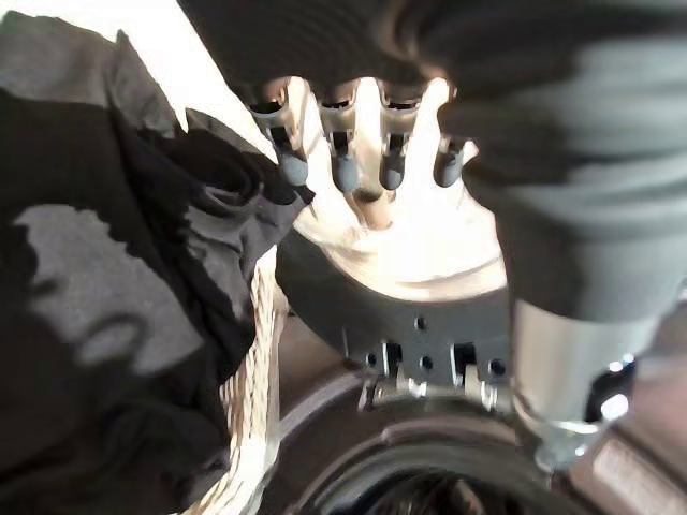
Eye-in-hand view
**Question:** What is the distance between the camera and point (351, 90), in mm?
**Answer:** 114 mm.

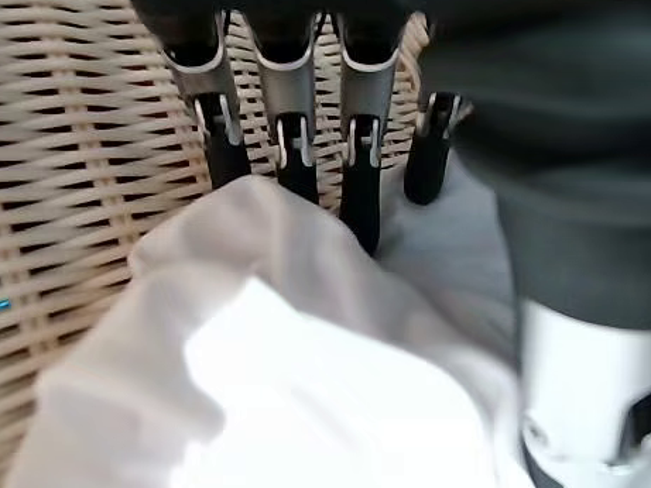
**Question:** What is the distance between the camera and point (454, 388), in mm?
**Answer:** 104 mm.

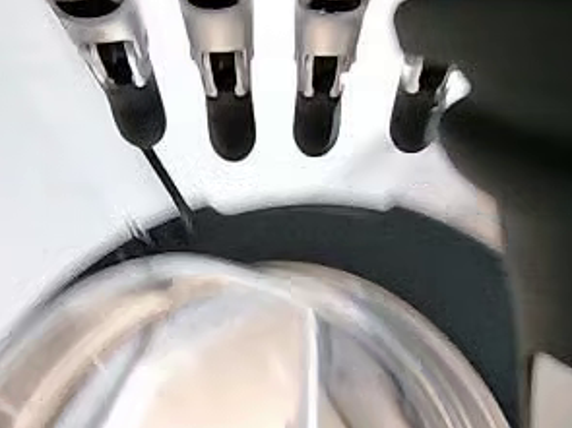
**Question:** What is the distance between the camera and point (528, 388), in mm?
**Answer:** 78 mm.

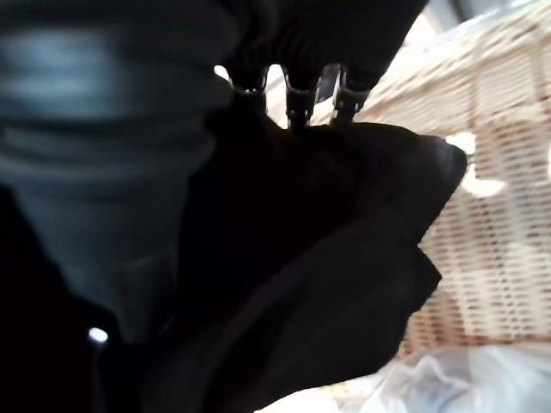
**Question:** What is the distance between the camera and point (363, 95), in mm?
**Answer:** 119 mm.

